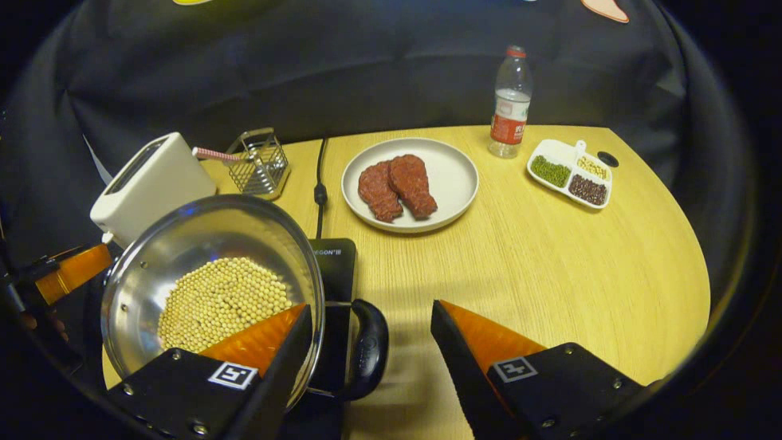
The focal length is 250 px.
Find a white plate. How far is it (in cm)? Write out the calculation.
Position in the image: (453, 182)
Edges: (341, 185), (477, 185)
Apparent span = 477 - 341 = 136 px
Physical span ≈ 20.6 cm
Distance = focal length × physical span / apparent span = 250 × 20.6 / 136 = 37.9 cm
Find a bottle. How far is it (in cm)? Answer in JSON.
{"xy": [513, 88], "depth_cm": 31.4}
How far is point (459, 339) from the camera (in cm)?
10.0
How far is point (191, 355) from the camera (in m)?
0.067
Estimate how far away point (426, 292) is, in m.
0.268
